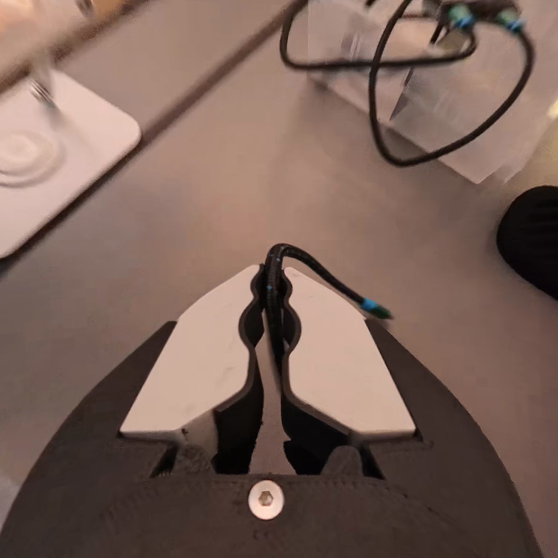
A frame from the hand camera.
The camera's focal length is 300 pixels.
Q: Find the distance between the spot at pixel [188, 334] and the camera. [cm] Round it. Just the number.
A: 9
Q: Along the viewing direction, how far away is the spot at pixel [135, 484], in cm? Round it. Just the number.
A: 5
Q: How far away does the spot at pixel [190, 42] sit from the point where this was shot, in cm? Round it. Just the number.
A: 43
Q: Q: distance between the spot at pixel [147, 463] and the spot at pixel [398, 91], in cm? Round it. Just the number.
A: 41
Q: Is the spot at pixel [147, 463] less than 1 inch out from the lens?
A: no
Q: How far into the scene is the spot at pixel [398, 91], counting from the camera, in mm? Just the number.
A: 350
